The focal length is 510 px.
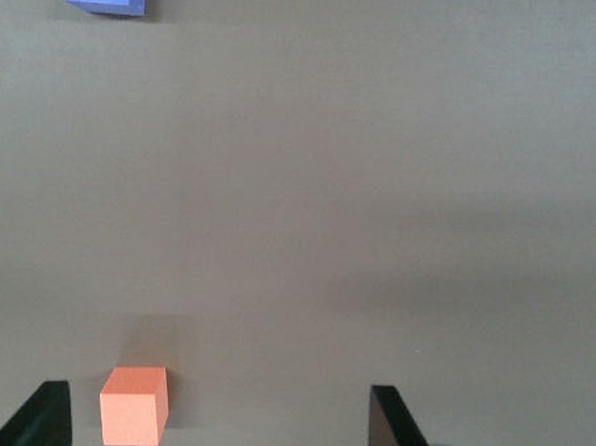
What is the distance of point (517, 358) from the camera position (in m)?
0.616

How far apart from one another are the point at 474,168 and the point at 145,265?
1.228ft

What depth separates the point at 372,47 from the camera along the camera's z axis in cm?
52.0

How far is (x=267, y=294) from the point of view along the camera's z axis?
576mm

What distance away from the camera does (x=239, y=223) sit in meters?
0.553

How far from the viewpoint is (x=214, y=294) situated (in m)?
0.571

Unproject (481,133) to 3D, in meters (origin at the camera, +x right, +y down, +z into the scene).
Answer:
(0.192, -0.095, 0.549)

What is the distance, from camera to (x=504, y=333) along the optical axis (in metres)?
0.608

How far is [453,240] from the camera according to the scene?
0.576 m

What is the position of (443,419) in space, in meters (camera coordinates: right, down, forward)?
(0.173, 0.236, 0.630)

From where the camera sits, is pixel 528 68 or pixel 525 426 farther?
pixel 525 426

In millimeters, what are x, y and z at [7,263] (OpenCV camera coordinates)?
(-326, 45, 545)

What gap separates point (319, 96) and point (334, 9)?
8.6 centimetres

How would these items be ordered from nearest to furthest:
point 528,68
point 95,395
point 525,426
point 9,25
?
point 9,25
point 528,68
point 95,395
point 525,426

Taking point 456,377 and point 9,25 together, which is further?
point 456,377

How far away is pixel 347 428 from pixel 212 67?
0.448 metres

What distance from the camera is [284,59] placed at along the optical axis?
51.6cm

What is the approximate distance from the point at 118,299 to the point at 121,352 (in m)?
0.066

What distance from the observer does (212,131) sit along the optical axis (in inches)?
20.77

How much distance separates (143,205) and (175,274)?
86 mm

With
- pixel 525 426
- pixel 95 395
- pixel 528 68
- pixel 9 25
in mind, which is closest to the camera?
pixel 9 25

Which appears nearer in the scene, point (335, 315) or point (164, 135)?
point (164, 135)

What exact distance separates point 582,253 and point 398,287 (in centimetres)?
20.8
